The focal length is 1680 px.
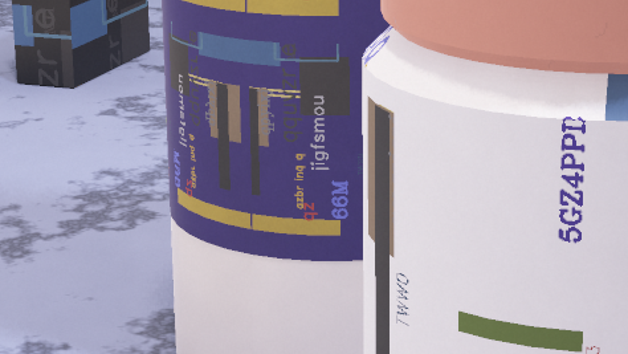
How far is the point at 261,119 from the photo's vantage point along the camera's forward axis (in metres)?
0.40

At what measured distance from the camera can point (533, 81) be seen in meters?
0.22

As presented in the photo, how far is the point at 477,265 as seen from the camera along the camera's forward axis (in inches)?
8.96

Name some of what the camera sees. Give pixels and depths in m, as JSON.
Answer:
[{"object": "jar", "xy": [599, 198], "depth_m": 0.218}]

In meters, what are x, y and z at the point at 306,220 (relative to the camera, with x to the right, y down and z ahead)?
(-0.002, 0.010, 0.400)

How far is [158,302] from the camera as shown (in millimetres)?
487

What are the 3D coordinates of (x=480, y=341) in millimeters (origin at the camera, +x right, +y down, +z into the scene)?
(23, 23, 231)

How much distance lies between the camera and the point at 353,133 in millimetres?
393

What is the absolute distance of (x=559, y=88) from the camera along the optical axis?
0.22 m

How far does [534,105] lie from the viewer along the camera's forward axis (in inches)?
8.59

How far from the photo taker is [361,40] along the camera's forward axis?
15.23 inches
